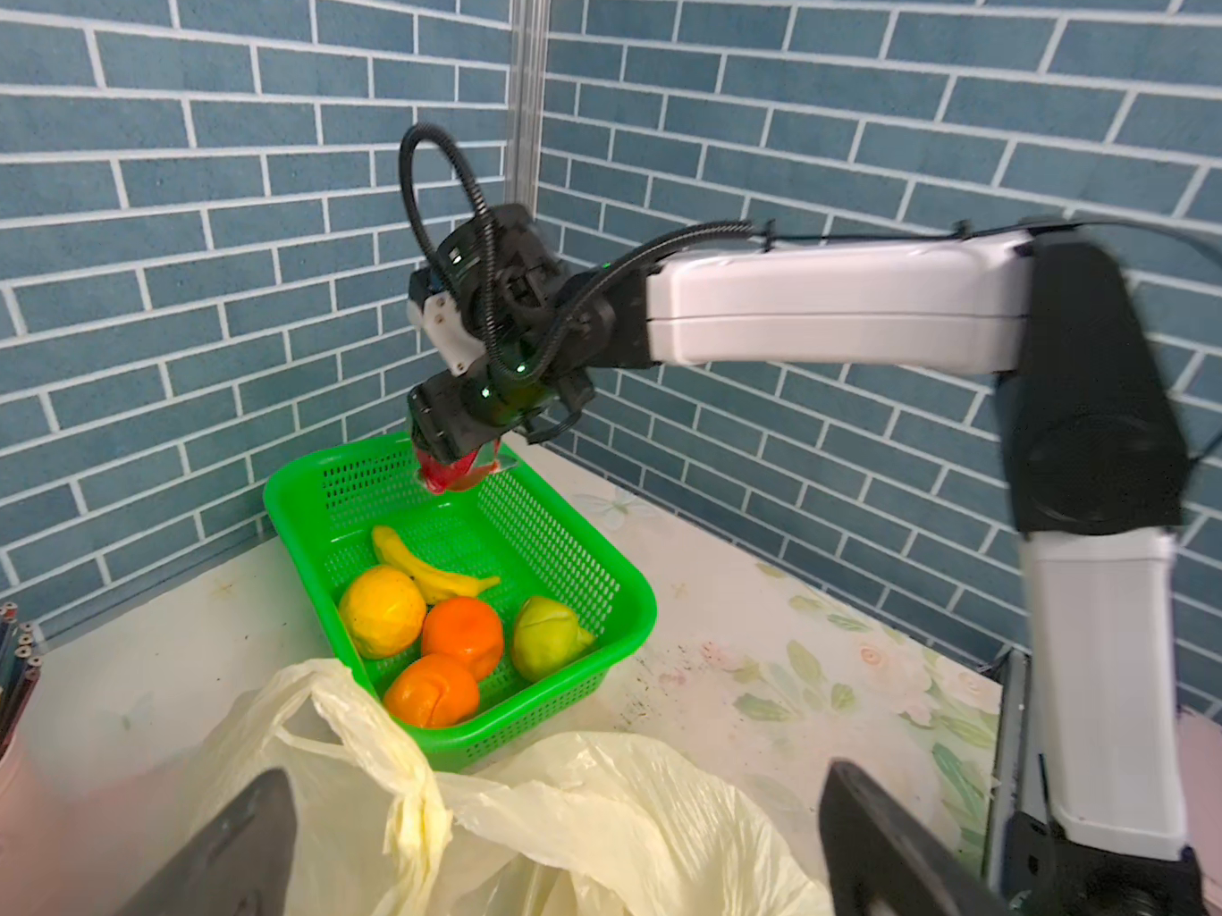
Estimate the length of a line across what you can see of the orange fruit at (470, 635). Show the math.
Physical size ≈ 7.4 cm
Edges: (428, 614), (503, 652)
Size in the image = √((503 − 428)² + (652 − 614)²) = 84 px
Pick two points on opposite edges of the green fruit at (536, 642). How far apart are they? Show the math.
Physical size ≈ 6.7 cm
Edges: (513, 662), (573, 611)
Size in the image = √((573 − 513)² + (662 − 611)²) = 79 px
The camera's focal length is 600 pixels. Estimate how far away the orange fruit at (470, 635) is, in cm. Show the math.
Depth = focal length × physical size ÷ size in the image = 600 × 7.4 ÷ 84 = 52.9 cm
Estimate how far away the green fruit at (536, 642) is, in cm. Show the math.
Depth = focal length × physical size ÷ size in the image = 600 × 6.7 ÷ 79 = 50.9 cm
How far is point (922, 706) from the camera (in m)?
0.595
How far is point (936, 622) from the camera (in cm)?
71.2
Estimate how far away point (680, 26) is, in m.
0.657
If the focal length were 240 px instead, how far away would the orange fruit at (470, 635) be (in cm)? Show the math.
Depth = focal length × physical size ÷ size in the image = 240 × 7.4 ÷ 84 = 21.1 cm
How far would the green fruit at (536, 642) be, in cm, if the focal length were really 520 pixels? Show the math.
Depth = focal length × physical size ÷ size in the image = 520 × 6.7 ÷ 79 = 44.1 cm
